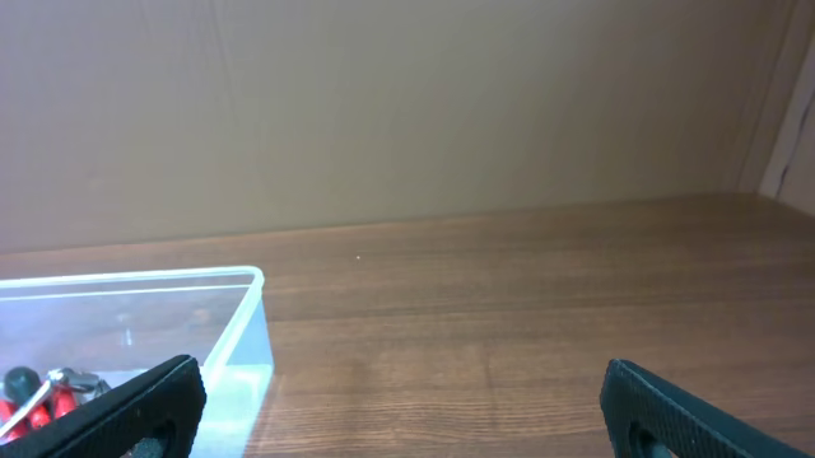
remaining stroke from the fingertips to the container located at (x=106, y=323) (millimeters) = 216
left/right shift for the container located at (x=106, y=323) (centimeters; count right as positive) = -26
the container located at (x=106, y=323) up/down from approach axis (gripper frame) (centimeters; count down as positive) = 15
